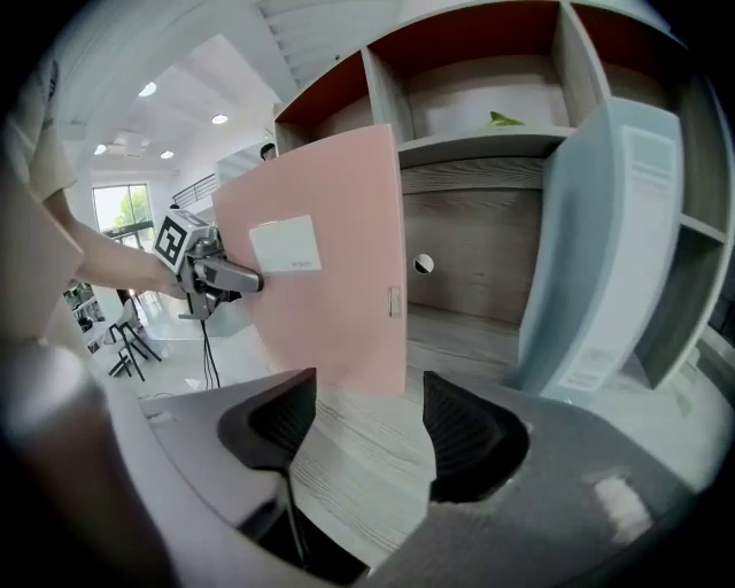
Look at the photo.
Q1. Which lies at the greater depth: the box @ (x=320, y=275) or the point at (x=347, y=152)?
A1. The more distant is the box @ (x=320, y=275).

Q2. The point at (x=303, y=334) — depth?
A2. Depth: 8.4 in.

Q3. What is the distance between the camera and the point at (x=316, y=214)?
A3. Maybe 6.0 in.

